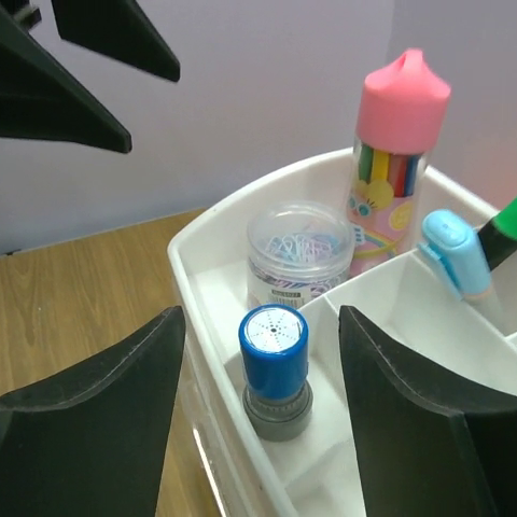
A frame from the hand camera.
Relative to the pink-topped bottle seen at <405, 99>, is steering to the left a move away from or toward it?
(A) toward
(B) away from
(B) away from
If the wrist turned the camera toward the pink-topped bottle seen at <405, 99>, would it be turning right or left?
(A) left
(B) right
(B) right
